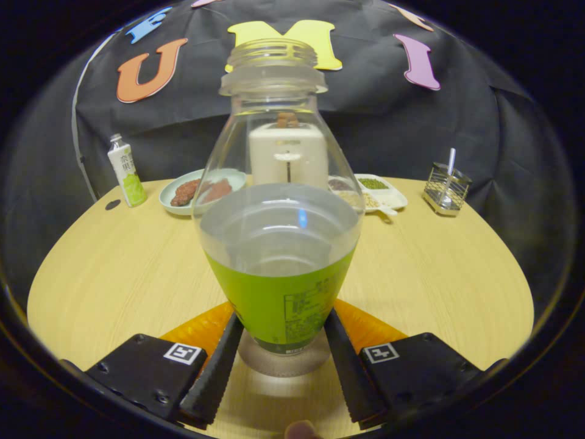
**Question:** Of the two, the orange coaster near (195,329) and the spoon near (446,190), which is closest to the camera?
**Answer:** The orange coaster sits closer.

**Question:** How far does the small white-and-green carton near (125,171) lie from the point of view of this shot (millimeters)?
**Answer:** 312 millimeters from the camera.

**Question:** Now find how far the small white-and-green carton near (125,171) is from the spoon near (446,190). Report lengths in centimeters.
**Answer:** 70.2 centimeters

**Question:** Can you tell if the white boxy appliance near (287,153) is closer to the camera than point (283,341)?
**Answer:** Yes.

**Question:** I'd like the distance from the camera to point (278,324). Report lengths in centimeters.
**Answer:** Roughly 8.4 centimeters.

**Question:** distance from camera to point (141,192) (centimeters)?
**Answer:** 37.8 centimeters or so.

